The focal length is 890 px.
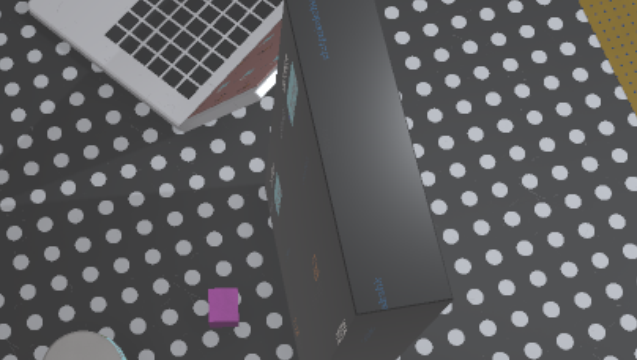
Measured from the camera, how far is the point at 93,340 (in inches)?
26.39

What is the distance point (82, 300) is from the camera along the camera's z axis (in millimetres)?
777

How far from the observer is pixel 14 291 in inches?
30.45

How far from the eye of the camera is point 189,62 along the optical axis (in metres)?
0.863

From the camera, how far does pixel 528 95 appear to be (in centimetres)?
89.6

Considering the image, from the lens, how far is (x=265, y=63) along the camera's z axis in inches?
28.59

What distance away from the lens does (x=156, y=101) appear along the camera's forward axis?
845 mm

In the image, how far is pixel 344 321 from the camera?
51.4 cm
